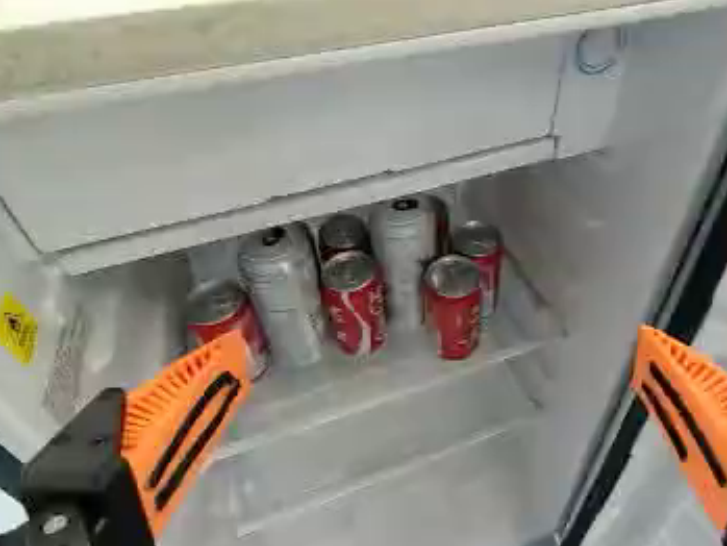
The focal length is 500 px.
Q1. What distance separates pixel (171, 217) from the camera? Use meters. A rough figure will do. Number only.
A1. 0.31

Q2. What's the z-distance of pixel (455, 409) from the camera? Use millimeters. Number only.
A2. 679

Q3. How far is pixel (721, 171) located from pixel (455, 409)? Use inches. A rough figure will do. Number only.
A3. 19

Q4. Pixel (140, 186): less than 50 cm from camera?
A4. yep

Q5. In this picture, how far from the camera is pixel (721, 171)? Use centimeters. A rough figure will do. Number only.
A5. 28

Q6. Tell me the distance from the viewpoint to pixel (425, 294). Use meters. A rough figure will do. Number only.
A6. 0.49

